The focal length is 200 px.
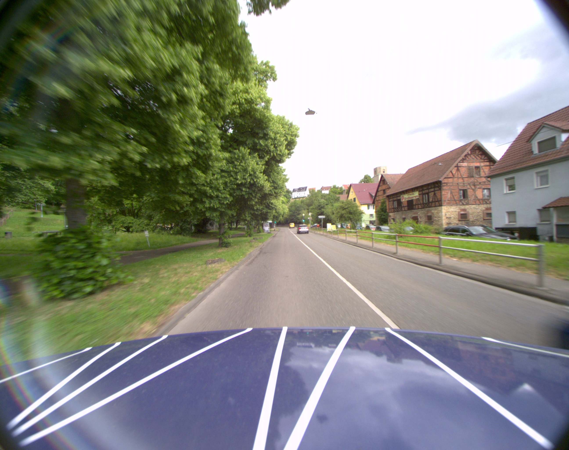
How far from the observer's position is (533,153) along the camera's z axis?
52.1 feet

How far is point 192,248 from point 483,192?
34697mm

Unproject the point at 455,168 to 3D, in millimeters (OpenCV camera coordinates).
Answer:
(21446, -7428, 25166)

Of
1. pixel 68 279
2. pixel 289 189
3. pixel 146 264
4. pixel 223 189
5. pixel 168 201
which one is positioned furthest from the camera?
pixel 289 189

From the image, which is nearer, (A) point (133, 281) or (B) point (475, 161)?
(A) point (133, 281)

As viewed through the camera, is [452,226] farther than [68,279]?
Yes

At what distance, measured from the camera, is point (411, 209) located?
3101 cm

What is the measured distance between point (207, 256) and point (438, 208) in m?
28.5

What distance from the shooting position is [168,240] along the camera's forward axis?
20383mm

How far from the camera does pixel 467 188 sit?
83.0 ft

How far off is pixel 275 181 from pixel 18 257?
55.9ft

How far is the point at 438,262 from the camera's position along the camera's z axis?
25.5 feet

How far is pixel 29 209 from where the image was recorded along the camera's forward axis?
5580 cm

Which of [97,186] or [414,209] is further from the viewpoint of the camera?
[414,209]

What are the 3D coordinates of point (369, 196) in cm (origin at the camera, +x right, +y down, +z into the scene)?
(2555, -947, 6076)

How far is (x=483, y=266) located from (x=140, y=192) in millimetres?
11586

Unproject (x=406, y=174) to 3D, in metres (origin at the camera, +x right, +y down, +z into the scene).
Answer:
(21.88, -9.44, 36.11)

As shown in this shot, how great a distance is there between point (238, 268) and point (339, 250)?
7113mm

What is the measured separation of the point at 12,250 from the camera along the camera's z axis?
15302 millimetres

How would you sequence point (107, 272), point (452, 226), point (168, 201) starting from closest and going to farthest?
point (107, 272) < point (168, 201) < point (452, 226)

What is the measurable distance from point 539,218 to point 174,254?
2698 centimetres

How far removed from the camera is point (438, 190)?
25.7 meters

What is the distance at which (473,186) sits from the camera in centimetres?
2535
